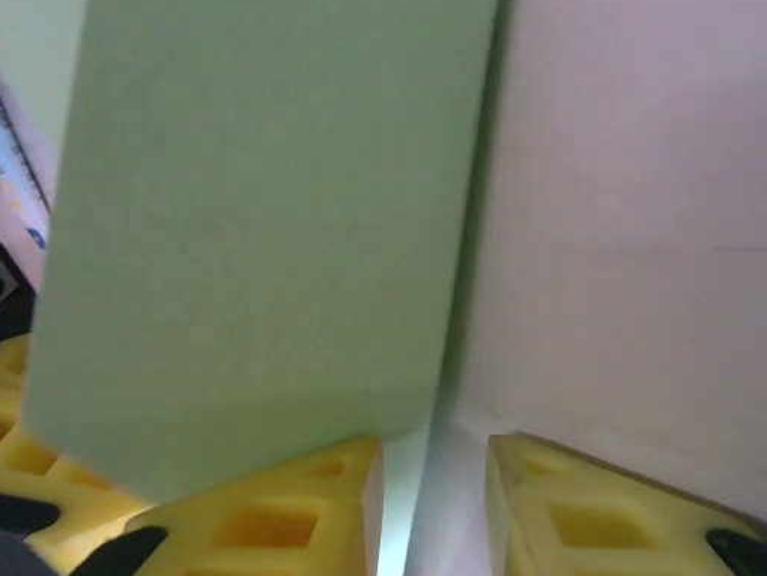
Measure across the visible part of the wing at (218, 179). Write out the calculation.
Real size ≈ 4.9 cm
Edge pixels: (64, 155), (462, 217)
Size in pixels = √((462 − 64)² + (217 − 155)²) = 403 px
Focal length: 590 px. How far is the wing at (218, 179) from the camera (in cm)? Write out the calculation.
Depth = focal length × real size ÷ size in pixels = 590 × 4.9 ÷ 403 = 7.2 cm
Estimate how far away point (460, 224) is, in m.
0.081
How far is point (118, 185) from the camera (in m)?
0.069
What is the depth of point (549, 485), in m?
0.074
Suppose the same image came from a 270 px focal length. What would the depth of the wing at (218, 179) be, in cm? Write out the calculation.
Depth = focal length × real size ÷ size in pixels = 270 × 4.9 ÷ 403 = 3.3 cm
